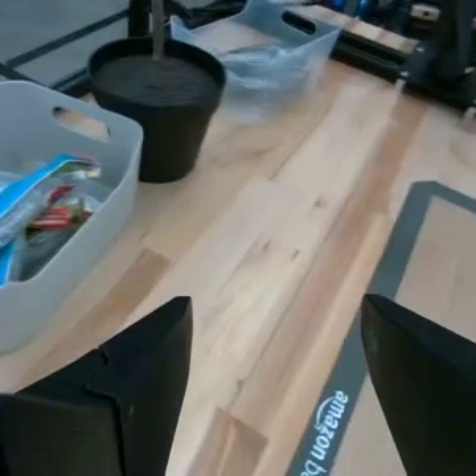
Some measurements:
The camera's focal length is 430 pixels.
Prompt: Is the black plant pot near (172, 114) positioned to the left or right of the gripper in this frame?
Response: left

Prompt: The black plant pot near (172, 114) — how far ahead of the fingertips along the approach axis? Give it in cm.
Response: about 27.2 cm

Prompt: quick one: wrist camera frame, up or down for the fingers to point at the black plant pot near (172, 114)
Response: up

